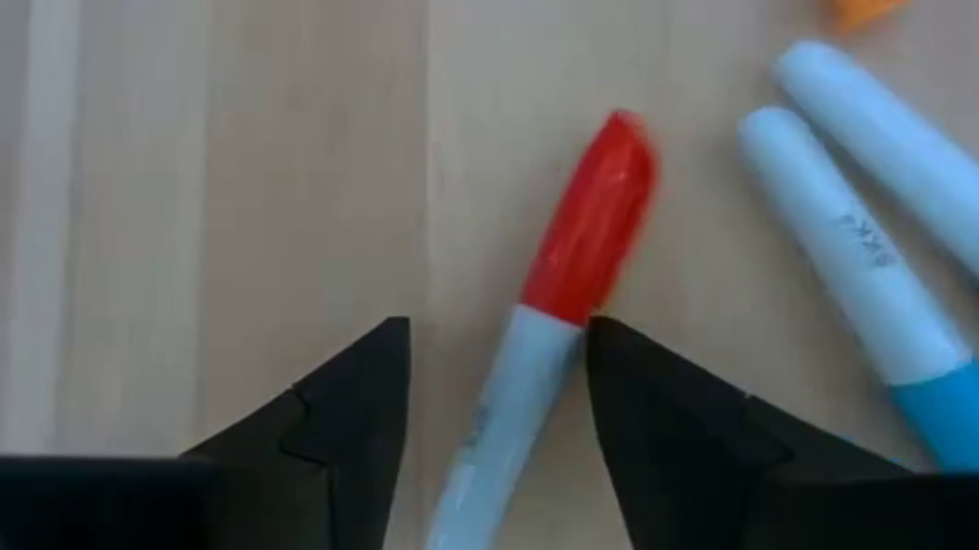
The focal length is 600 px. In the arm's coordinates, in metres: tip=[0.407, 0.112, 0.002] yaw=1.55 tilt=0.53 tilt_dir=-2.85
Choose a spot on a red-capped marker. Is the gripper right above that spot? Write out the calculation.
Red-capped marker: at (562, 304)
Going straight down, the gripper lands at: (502, 346)
Error right in the picture ≈ 0.011 m
Error up in the picture ≈ 0.007 m
Picture right, in the arm's axes = (cos(yaw), sin(yaw)) = (cos(1.55), sin(1.55)) = (0.021, 1.000)
Picture up, in the arm's axes = (-sin(yaw), cos(yaw)) = (-1.000, 0.021)
Move = error right × picture right + error up × picture up = 0.011 × (0.021, 1.000) + 0.007 × (-1.000, 0.021) = (-0.007, 0.011) m
Goal = tip + move = (0.407, 0.112) + (-0.007, 0.011) = (0.400, 0.123) m
Length of the move = √((-0.007)² + 0.011²) = 0.013 m
Lined up (within 0.02 m)? 0.013 < 0.02, so yes
